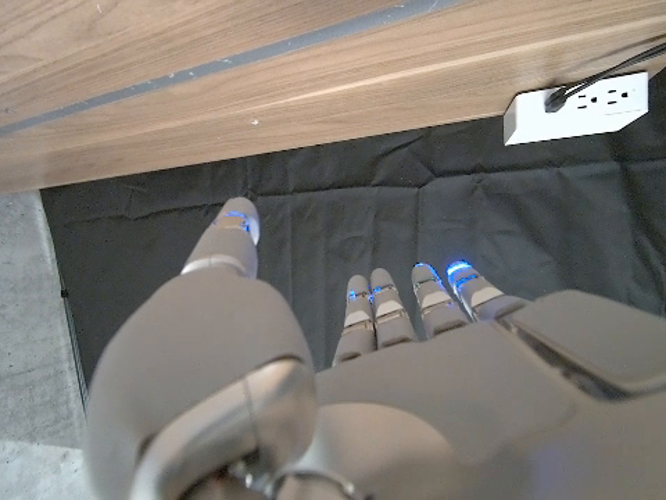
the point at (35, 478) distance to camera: 88.2 centimeters
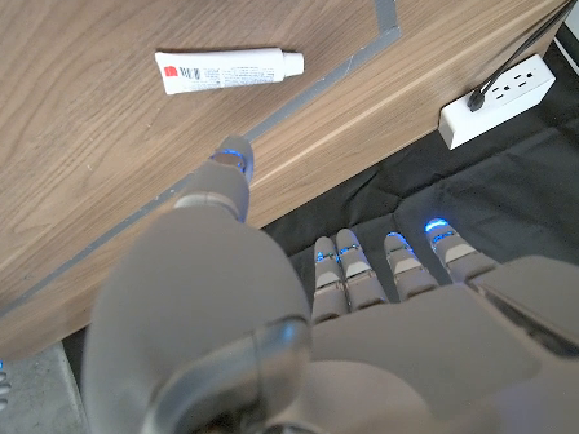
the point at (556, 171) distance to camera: 51.1 centimeters
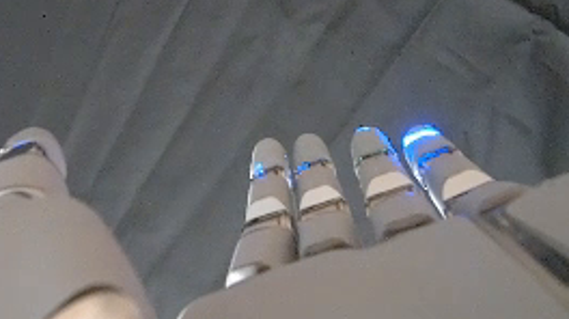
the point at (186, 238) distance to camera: 77.3 centimeters
